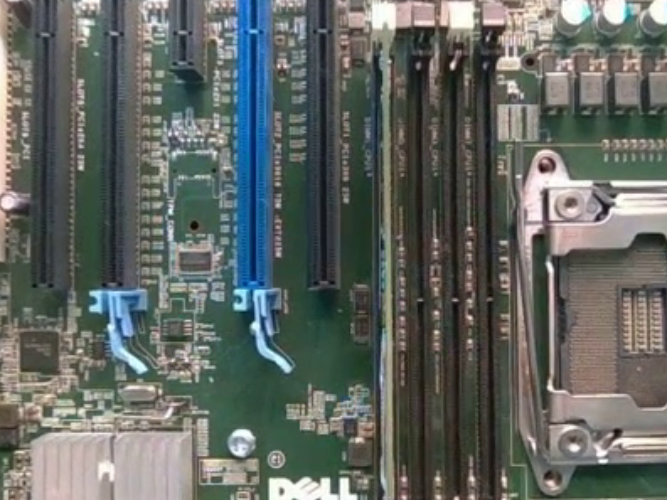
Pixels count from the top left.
Operator: Please tell me the depth of the spot at (298, 287) as seen from the camera. (in cm)
Robot: 20.3 centimeters.
Operator: Please tell me the depth of the spot at (10, 167) as seen from the camera. (in cm)
Robot: 21.1 centimeters.
Operator: Please tell me the depth of the spot at (475, 244) as seen from the camera. (in cm)
Robot: 19.9 centimeters.
Operator: Please tell me the depth of the spot at (219, 339) as seen from the camera. (in cm)
Robot: 20.4 centimeters.
Operator: Please tell me the depth of the spot at (263, 224) as seen from the camera. (in cm)
Robot: 19.8 centimeters.
Operator: Please tell me the depth of the spot at (568, 313) as seen from the camera. (in cm)
Robot: 19.4 centimeters.
Operator: Find the depth of the spot at (394, 250). (in cm)
Robot: 19.9 centimeters.
